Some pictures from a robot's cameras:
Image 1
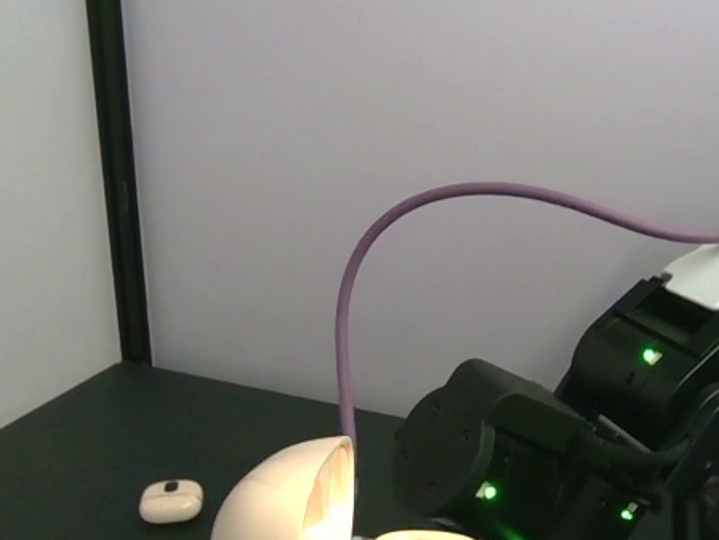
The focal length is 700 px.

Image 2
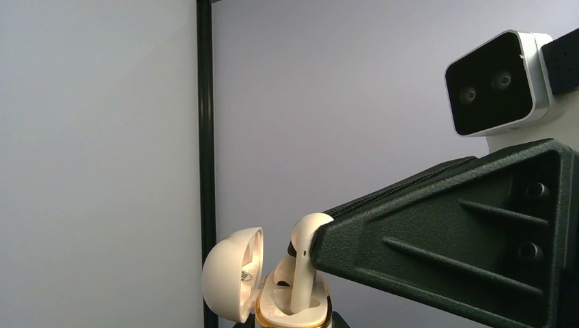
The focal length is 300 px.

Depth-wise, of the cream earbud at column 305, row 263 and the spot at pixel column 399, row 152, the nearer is the cream earbud at column 305, row 263.
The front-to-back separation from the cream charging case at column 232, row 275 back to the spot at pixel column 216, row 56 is 27.9 in.
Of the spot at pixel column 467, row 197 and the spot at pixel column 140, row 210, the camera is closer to the spot at pixel column 467, row 197.
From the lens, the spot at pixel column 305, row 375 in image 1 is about 36.6 in away.
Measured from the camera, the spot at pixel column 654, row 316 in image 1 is 13.0 in away.
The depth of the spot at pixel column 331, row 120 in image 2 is 25.5 in.
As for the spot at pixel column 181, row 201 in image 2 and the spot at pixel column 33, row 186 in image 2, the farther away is the spot at pixel column 181, row 201 in image 2.
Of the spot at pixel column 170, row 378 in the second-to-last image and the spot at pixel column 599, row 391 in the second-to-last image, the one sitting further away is the spot at pixel column 170, row 378 in the second-to-last image.
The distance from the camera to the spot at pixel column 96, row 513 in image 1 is 25.9 in.
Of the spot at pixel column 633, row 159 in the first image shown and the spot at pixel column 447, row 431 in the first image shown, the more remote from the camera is the spot at pixel column 633, row 159 in the first image shown.
